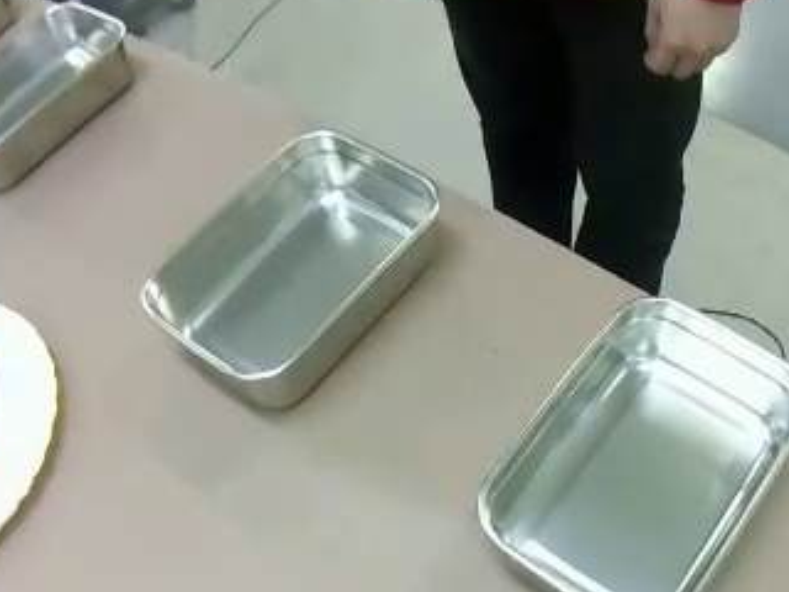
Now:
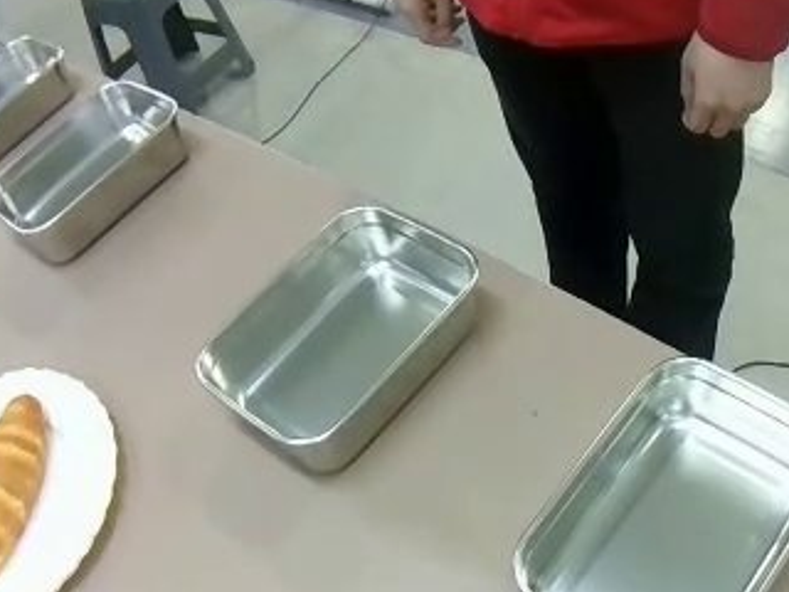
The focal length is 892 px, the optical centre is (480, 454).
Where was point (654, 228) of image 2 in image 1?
[607, 169]
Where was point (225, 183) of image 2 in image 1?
[173, 109]
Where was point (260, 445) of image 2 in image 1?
[207, 379]
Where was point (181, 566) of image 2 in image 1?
[124, 507]
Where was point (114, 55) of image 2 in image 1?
out of view
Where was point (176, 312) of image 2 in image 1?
[120, 241]
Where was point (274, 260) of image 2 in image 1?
[224, 188]
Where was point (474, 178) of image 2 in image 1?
[417, 116]
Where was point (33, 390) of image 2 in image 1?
out of view
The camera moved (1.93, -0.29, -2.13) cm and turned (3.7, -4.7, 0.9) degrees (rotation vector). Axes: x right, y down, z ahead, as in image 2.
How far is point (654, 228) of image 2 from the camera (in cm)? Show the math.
Same point in image 1: (607, 169)
Lens distortion: too large to triangulate
Depth ≈ 113.4 cm
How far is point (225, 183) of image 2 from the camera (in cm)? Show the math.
Same point in image 1: (173, 109)
Lens distortion: too large to triangulate
Depth ≈ 75.2 cm
